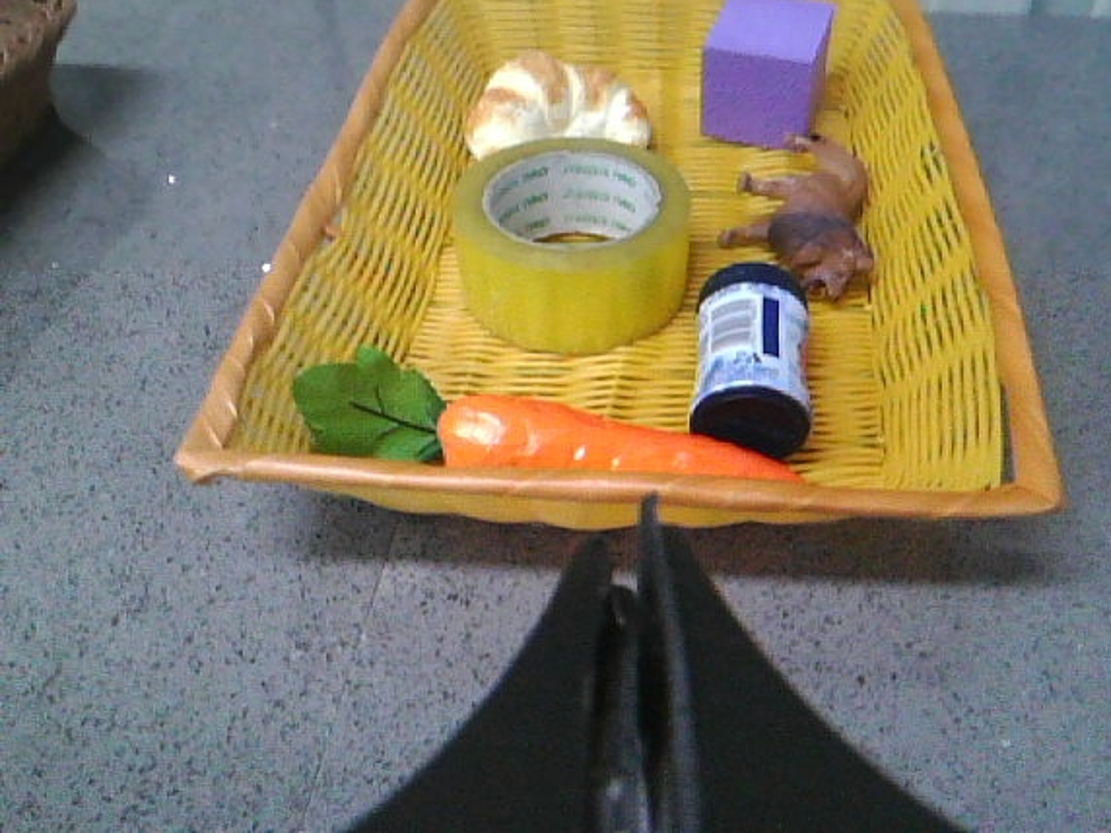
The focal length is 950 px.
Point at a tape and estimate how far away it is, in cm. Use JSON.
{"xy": [572, 226], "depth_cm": 49.3}
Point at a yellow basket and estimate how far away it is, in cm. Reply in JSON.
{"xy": [925, 391], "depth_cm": 38.1}
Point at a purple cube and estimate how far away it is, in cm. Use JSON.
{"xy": [766, 51], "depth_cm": 50.0}
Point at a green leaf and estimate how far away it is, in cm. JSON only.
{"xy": [370, 406], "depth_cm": 35.2}
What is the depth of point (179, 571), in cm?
36.2
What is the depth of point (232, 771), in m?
0.308
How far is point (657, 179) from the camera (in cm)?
44.9
